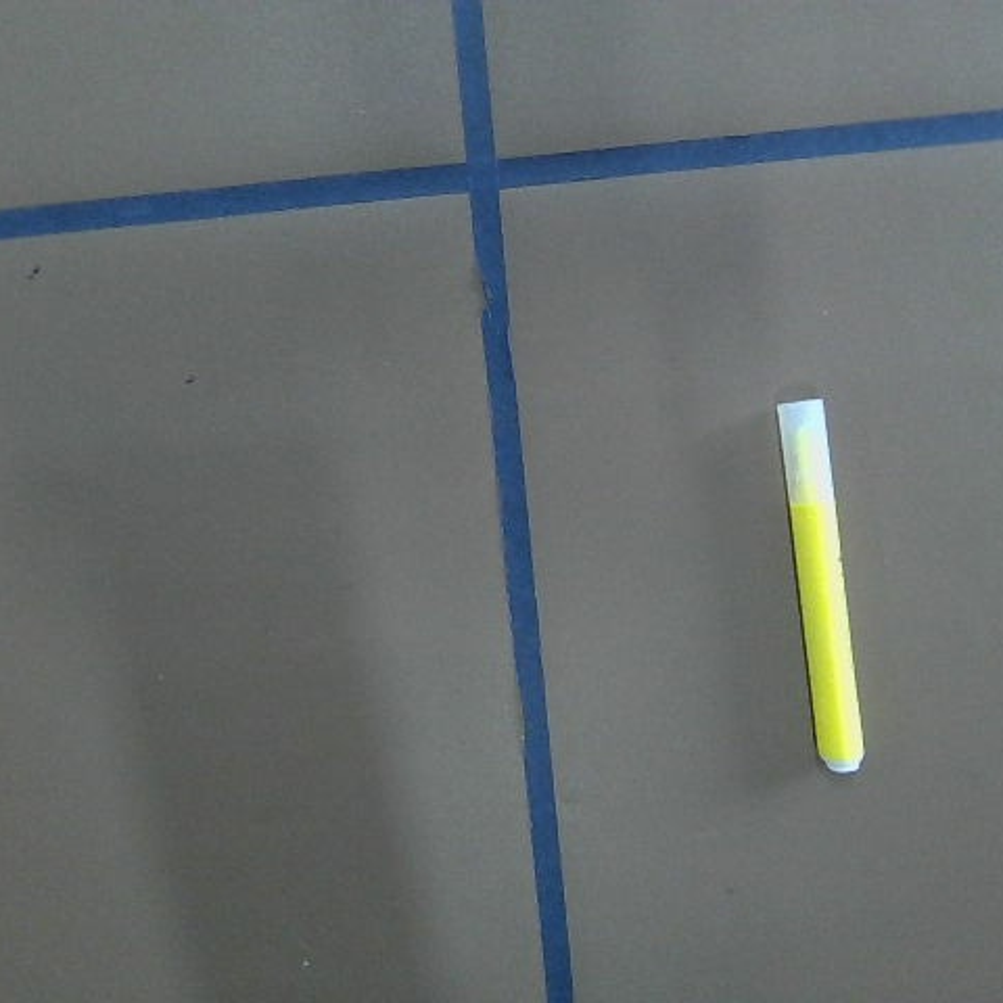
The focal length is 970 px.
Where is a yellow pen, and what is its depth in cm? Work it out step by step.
Position in the image: (801, 418)
Opposite edges: (799, 403), (843, 772)
Size in the image = √((843 - 799)² + (772 - 403)²) = 372 px
Real size ≈ 13.3 cm
Depth = focal length × real size / size in the image = 970 × 13.3 / 372 = 34.7 cm
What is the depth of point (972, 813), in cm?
35.6
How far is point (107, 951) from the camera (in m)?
0.358
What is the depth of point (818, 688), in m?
0.348
